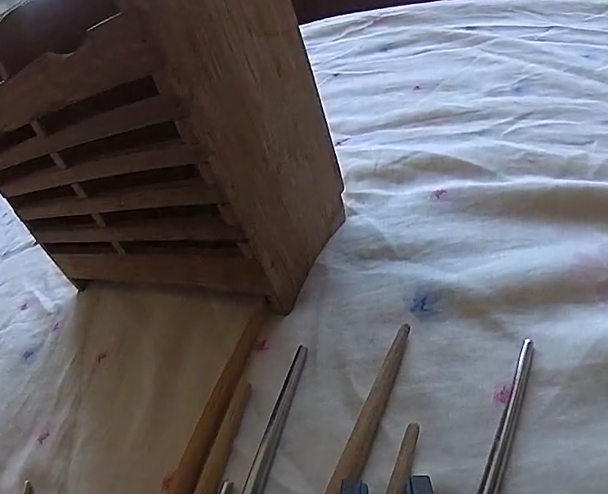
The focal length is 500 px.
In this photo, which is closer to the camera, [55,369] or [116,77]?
[116,77]

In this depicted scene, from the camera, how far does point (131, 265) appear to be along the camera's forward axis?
20.8 centimetres

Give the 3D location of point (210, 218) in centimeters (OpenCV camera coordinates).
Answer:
(-3.1, -1.0, 16.4)

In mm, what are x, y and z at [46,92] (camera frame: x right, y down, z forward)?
(-87, -56, 149)

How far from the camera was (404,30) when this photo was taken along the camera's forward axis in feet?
1.279

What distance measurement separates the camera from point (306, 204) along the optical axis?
18.6 centimetres

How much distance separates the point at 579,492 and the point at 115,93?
0.550ft

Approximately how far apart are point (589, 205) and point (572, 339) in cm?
6.7

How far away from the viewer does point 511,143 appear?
219 mm

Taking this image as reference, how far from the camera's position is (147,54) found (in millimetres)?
124

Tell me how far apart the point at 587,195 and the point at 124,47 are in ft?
0.557

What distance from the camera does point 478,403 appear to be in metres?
0.128

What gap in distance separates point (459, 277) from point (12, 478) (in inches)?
7.59

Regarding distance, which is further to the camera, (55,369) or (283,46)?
(55,369)

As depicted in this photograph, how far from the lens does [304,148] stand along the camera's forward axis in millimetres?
181

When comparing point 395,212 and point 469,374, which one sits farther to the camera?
point 395,212

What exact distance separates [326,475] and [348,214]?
116mm

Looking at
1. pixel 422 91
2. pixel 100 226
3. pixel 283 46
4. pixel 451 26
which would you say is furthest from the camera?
pixel 451 26

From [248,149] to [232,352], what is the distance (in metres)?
0.070

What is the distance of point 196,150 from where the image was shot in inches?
5.67

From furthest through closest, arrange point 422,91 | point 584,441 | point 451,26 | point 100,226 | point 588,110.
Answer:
point 451,26 → point 422,91 → point 588,110 → point 100,226 → point 584,441

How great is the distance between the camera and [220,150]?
0.482 feet

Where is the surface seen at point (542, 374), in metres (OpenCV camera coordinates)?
(0.067, 0.034, 0.128)
